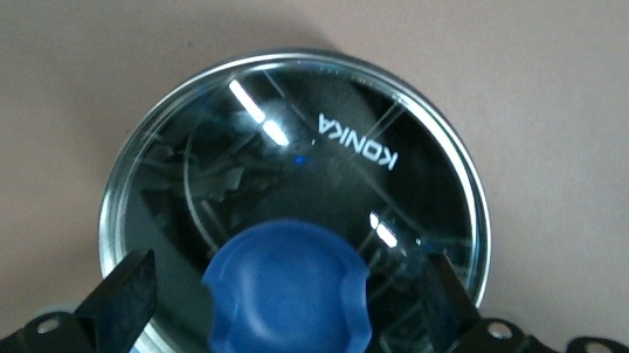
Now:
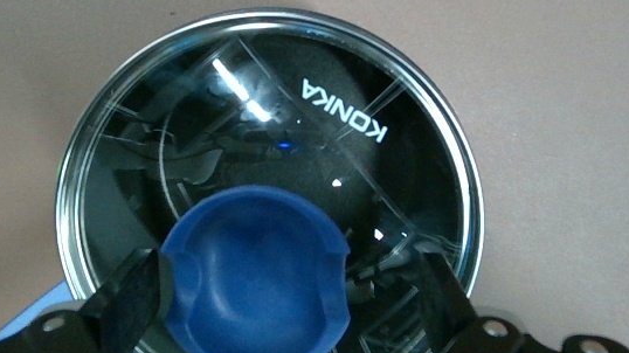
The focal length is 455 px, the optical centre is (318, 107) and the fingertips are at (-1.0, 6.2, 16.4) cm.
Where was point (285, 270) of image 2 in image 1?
[312, 292]
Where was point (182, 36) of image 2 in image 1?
[207, 79]
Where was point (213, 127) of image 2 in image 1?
[234, 148]
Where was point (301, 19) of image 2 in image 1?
[313, 58]
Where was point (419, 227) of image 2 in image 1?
[430, 233]
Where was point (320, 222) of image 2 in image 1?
[342, 249]
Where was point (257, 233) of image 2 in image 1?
[286, 262]
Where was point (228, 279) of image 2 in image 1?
[262, 303]
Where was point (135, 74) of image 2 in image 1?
[164, 113]
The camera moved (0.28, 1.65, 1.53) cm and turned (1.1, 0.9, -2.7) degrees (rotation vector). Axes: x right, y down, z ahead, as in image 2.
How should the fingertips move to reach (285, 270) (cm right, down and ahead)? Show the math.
Match in image 1: (312, 292)
Lens distortion: small
Corrected for the turn = (312, 292) rotated by (-1.1, -0.9, 2.7) degrees = (296, 302)
Disparity in y = 302 - 270 = 32 px
Pixels from centre = 302 - 107 = 195 px
Depth = (focal length × move down - pixels from centre × move ahead) / disparity = (455 × 1.65 - 195 × 1.53) / 32 = (750.75 - 298.35) / 32 = 452.4 / 32 = 14.1 cm
Right of the camera = (x - centre x) × depth / focal length = (285 - 318) × 14.1 / 455 = -1.0 cm
Down from the camera = (y - centre y) × depth / focal length = (270 - 107) × 14.1 / 455 = 5.1 cm
From the fingertips = (right, down, depth) - fingertips = (-1.0, 5.1, 14.1) - (-1.0, 6.2, 16.4) = (0.0, -1.1, -2.3) cm
Is that point where the fingertips would close? maybe
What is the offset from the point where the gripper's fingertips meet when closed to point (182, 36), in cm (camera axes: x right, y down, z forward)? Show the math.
Match in image 1: (207, 79)
Lens distortion: small
Corrected for the turn = (207, 79) rotated by (-1.1, -0.9, 2.7) degrees = (201, 82)
Disparity in y = 82 - 36 = 46 px
Pixels from centre = 82 - 107 = -25 px
Depth = (focal length × move down - pixels from centre × move ahead) / disparity = (455 × 1.65 - (-25) × 1.53) / 46 = (750.75 - (-38.25)) / 46 = 789 / 46 = 17.2 cm
Right of the camera = (x - centre x) × depth / focal length = (182 - 318) × 17.2 / 455 = -5.1 cm
Down from the camera = (y - centre y) × depth / focal length = (36 - 107) × 17.2 / 455 = -2.7 cm
From the fingertips = (right, down, depth) - fingertips = (-5.1, -2.7, 17.2) - (-1.0, 6.2, 16.4) = (-4.1, -8.9, 0.8) cm
Is that point where the fingertips would close? no
